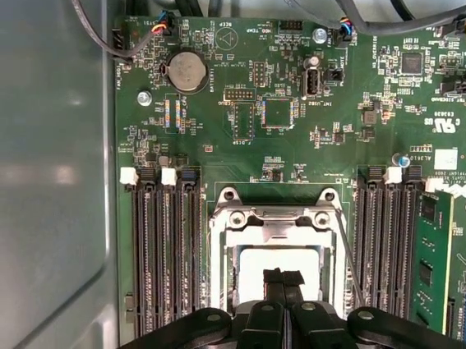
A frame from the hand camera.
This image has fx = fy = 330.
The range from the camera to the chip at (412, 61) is 17.8 cm.
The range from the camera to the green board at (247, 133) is 17.9 cm.
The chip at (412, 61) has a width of 1.1 cm.
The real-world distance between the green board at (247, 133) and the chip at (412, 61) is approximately 9.9 cm.
